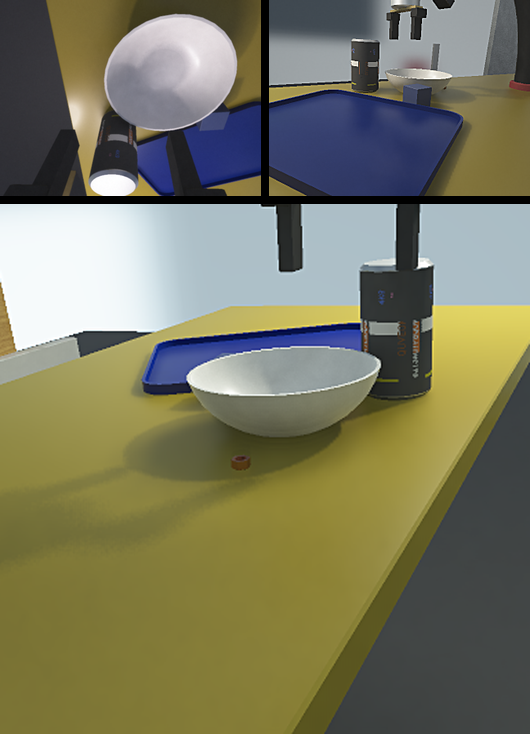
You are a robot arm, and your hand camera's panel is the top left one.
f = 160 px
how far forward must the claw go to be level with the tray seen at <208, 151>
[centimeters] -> 12.8
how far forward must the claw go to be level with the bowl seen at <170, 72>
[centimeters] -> 12.5
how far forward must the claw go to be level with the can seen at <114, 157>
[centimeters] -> 2.4
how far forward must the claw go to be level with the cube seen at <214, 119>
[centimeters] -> 9.1
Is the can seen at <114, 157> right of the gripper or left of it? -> left
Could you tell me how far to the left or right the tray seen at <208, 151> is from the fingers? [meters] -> right by 0.181
